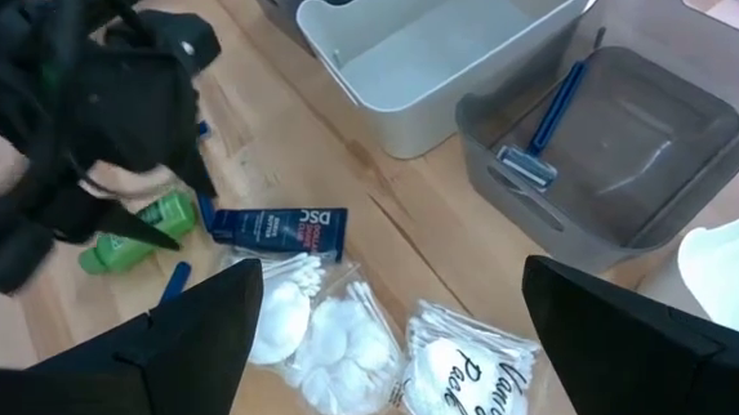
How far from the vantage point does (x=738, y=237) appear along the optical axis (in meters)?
0.26

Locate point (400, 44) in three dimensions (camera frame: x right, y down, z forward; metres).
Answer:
(0.029, -0.153, 0.394)

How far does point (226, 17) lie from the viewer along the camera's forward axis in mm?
463

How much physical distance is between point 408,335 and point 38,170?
0.750ft

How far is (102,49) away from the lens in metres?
0.19

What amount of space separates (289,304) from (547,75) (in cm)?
27.1

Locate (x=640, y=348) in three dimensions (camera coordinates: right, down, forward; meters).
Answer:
(0.048, 0.025, 0.075)

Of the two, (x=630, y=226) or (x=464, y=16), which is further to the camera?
(x=464, y=16)

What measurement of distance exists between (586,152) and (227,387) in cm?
31.3

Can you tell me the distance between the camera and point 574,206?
30.5 centimetres

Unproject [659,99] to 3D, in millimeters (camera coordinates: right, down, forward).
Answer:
(224, -83, 325)

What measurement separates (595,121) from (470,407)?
0.23 metres

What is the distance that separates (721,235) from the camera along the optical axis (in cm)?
23.9

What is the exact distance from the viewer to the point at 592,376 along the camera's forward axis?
0.281ft

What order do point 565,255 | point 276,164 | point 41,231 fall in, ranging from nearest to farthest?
point 41,231 < point 565,255 < point 276,164

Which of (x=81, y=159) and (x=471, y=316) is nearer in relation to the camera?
(x=81, y=159)

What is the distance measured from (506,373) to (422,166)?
0.543 ft

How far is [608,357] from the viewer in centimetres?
8.3

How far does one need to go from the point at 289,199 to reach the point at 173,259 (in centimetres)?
11.1

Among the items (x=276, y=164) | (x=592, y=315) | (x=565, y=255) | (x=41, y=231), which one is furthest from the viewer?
(x=276, y=164)

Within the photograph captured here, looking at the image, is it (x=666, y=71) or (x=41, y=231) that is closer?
(x=41, y=231)

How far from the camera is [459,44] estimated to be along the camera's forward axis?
0.38 metres

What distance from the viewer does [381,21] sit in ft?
1.25
